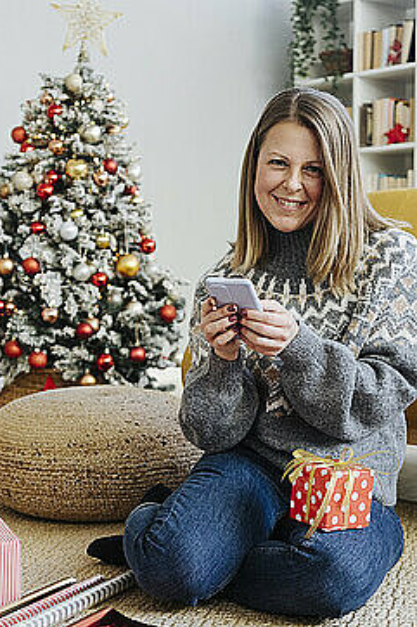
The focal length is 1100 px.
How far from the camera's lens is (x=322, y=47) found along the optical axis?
6.23 metres

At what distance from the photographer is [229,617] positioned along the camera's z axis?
178 centimetres

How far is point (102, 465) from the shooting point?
2.39 meters

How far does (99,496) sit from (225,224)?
11.7 feet

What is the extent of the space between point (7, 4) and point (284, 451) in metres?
3.58

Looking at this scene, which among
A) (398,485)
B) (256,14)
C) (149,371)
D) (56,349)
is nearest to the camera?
(398,485)

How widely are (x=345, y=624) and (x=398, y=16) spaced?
495cm

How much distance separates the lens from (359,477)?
177 cm

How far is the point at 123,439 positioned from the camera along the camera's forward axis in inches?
95.0

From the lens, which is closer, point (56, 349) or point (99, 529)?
point (99, 529)

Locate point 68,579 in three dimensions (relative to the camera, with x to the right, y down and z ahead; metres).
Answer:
(-0.24, 0.45, 1.86)

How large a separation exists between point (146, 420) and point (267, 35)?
13.1ft

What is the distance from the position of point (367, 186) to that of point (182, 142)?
1065 mm

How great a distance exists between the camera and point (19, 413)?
2548 mm

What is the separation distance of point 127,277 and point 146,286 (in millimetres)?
87

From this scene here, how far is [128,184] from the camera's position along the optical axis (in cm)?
426

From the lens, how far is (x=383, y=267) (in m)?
1.96

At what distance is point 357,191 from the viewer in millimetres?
1971

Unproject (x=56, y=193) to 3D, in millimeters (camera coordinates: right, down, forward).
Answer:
(-569, -448, 4141)

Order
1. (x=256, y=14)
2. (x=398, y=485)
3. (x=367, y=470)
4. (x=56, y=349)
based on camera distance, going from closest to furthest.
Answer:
1. (x=367, y=470)
2. (x=398, y=485)
3. (x=56, y=349)
4. (x=256, y=14)

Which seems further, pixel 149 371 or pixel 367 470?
pixel 149 371

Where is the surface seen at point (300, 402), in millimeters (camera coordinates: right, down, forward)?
(154, 149, 1846)

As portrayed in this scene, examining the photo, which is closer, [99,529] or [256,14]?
[99,529]
